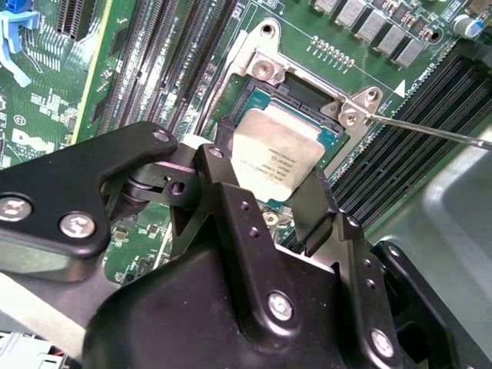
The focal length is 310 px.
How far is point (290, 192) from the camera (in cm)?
15.6
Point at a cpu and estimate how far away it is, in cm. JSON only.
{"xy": [280, 151], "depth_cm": 14.3}
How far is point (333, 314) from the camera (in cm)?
7.8
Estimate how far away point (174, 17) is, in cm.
11.6
